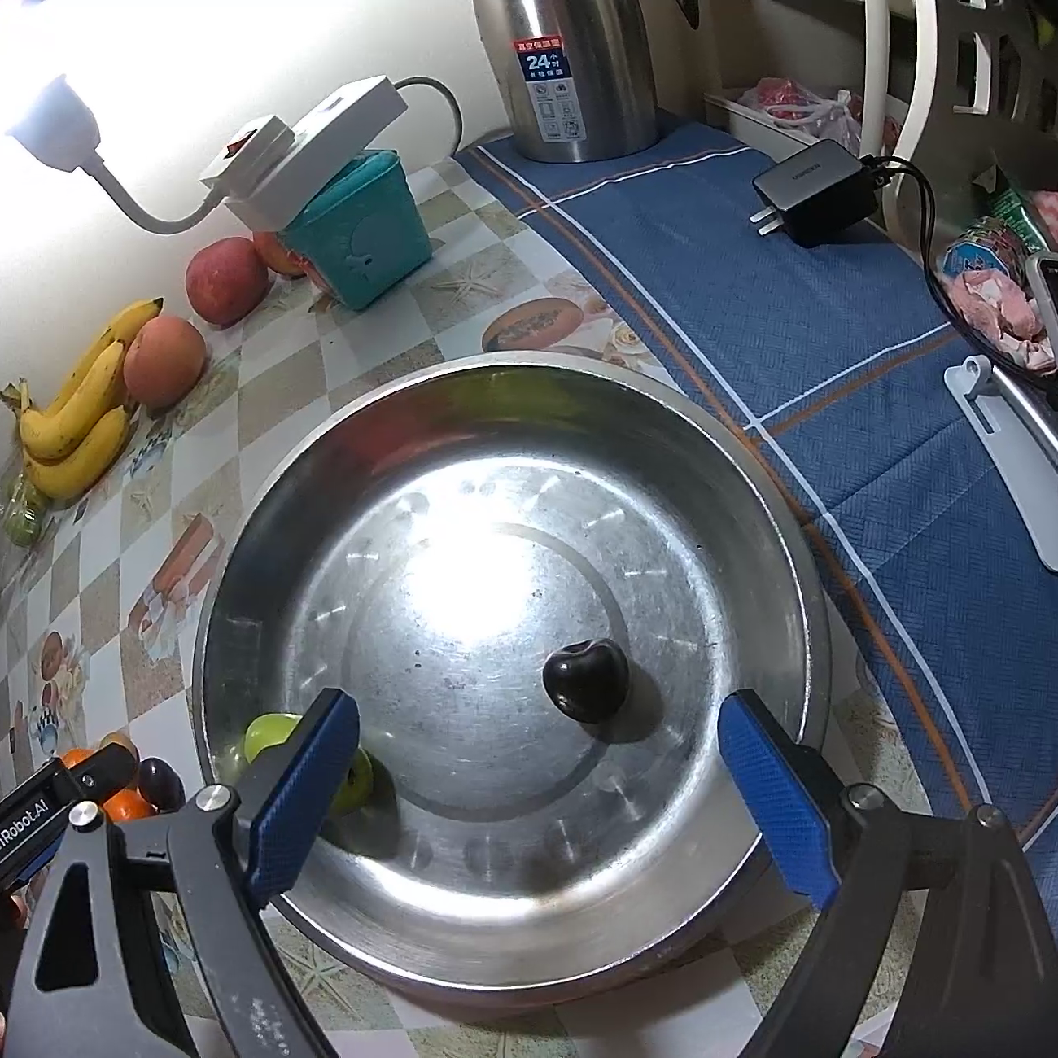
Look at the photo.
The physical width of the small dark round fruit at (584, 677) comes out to 2.7 centimeters.
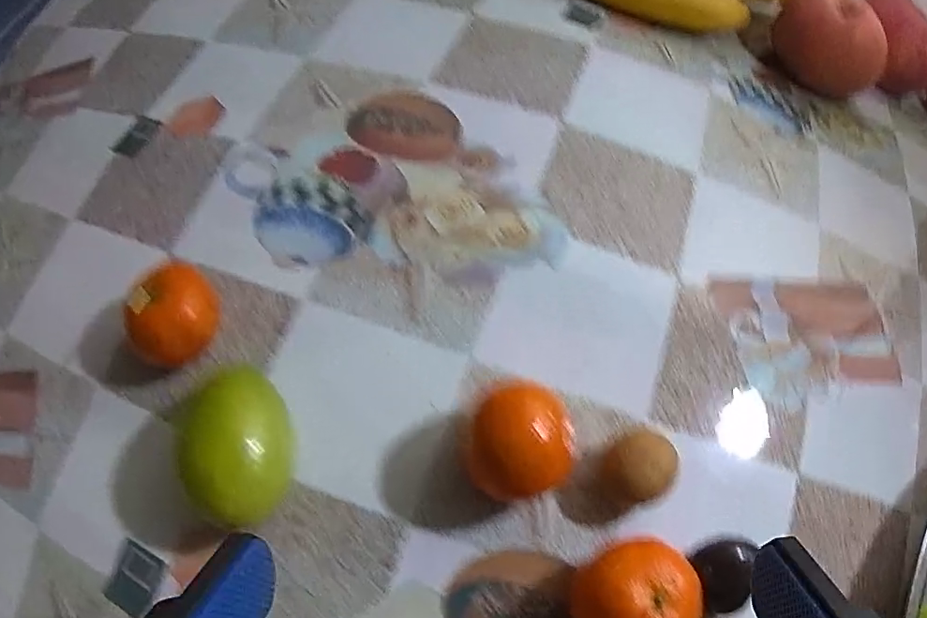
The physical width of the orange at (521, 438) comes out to 3.2 centimeters.
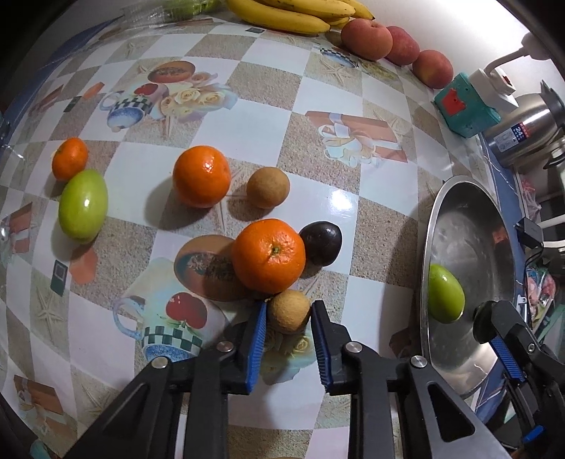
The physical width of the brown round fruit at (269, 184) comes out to 2.6 centimeters.
